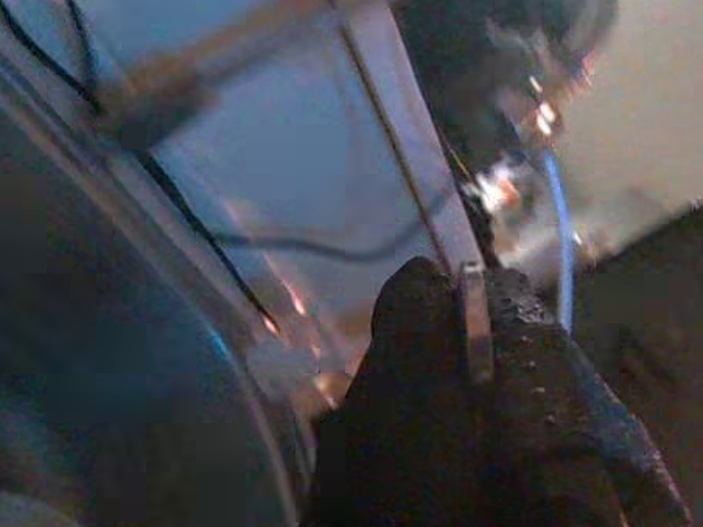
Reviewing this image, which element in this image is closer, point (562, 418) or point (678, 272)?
point (562, 418)

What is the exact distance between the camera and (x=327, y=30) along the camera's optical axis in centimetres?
42.5

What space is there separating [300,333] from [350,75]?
0.22 meters

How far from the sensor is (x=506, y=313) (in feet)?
0.24

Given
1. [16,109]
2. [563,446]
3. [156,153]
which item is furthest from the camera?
[156,153]

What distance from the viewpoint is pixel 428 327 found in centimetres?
7.5

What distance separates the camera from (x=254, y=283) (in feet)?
2.01

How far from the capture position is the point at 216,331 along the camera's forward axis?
503mm

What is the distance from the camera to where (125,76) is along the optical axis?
0.46m

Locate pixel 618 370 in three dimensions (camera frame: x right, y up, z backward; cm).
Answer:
(22.6, -9.1, -51.8)

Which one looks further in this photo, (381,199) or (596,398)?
(381,199)

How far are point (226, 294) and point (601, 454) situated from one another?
1.623ft

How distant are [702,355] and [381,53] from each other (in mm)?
359

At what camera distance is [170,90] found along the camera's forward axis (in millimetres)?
419

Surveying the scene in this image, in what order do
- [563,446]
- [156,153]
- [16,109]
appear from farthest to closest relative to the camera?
[156,153]
[16,109]
[563,446]

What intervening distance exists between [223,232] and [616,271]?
361 millimetres

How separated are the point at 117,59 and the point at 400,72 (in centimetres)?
20.8

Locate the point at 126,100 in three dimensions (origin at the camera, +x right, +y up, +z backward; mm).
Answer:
(-163, 119, -467)

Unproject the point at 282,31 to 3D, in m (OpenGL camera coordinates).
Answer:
(-0.046, 0.156, -0.424)

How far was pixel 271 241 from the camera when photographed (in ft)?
1.96

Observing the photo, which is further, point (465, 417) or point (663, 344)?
point (663, 344)

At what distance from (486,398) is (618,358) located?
51.2 centimetres

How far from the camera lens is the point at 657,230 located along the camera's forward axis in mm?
584
